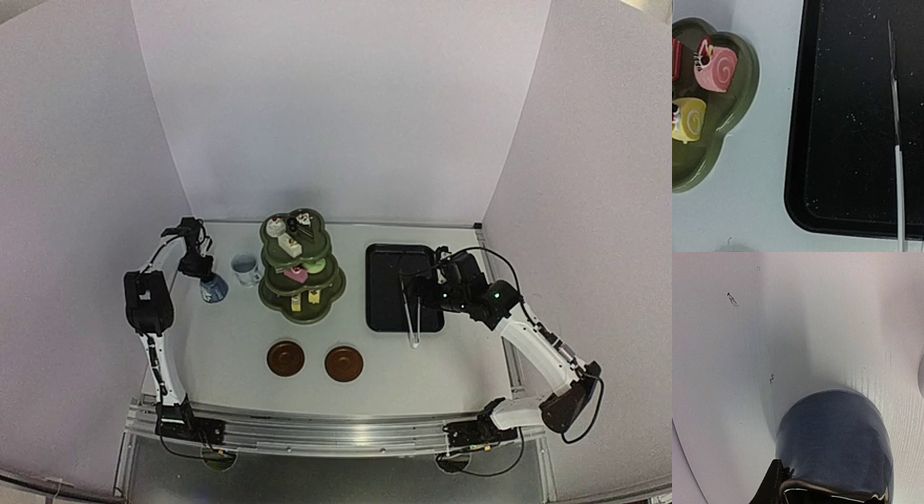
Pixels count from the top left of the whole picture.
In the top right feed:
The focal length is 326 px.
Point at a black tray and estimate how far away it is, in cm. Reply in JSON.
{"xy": [849, 93], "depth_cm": 37.1}
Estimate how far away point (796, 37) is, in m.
0.417
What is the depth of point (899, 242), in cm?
30.7
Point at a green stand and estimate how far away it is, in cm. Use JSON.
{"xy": [748, 79], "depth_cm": 41.5}
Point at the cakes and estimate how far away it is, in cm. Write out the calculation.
Location: (715, 66)
Opposite edges: (702, 88), (723, 46)
Span in the image = sqrt((723 - 702)^2 + (88 - 46)^2) = 47 px
True span ≈ 6.2 cm
Distance = focal length * true span / span in the image = 326 * 6.2 / 47 = 43.0 cm
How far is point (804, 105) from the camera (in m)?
0.378
